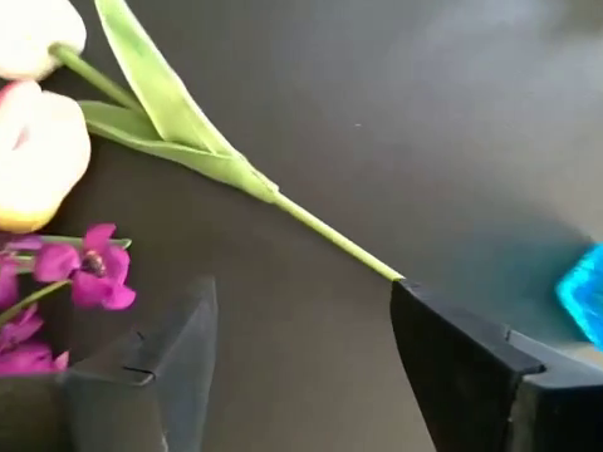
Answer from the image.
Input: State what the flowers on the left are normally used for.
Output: Decoration
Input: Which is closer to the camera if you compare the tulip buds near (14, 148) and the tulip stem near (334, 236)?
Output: the tulip buds
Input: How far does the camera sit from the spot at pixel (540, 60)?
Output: roughly 223 millimetres
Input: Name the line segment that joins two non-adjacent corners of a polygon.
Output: A diagonal
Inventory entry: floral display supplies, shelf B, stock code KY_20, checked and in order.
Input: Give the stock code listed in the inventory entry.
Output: KY_20
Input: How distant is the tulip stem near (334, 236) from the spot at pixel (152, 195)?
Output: roughly 79 millimetres
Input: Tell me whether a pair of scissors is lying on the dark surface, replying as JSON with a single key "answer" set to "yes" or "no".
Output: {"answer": "no"}
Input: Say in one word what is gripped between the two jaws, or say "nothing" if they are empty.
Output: Nothing
